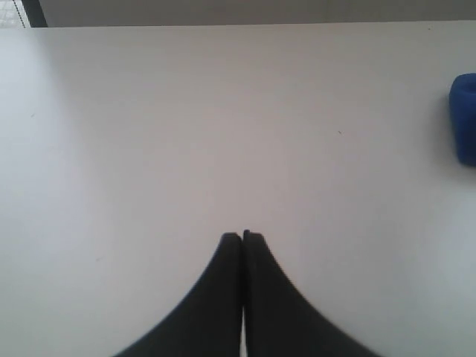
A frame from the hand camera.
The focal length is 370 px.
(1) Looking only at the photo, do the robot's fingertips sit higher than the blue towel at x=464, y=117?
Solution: No.
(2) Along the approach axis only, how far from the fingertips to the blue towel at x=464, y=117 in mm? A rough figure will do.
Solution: 267 mm.
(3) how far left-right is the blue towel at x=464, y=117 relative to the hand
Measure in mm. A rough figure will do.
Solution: 229 mm to the right.
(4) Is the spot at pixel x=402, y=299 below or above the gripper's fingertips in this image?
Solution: Below.
